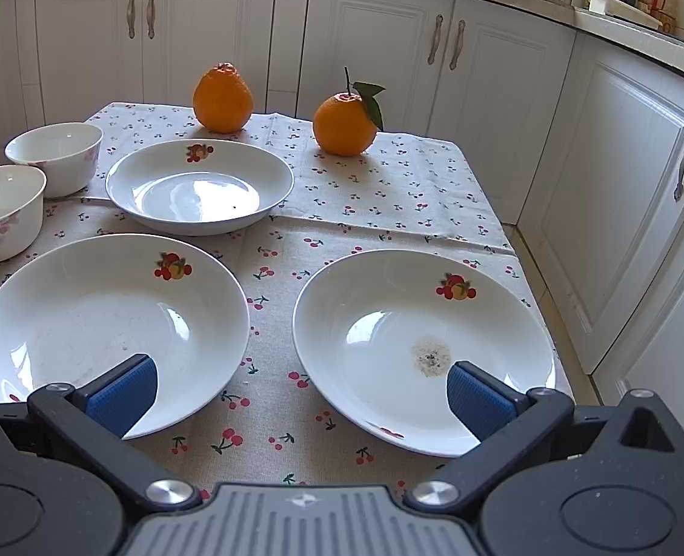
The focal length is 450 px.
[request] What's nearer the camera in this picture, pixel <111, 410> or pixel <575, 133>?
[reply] pixel <111, 410>
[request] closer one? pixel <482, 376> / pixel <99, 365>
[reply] pixel <482, 376>
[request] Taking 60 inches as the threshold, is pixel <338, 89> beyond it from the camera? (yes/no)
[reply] No
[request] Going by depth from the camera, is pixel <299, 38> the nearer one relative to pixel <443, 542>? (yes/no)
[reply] No
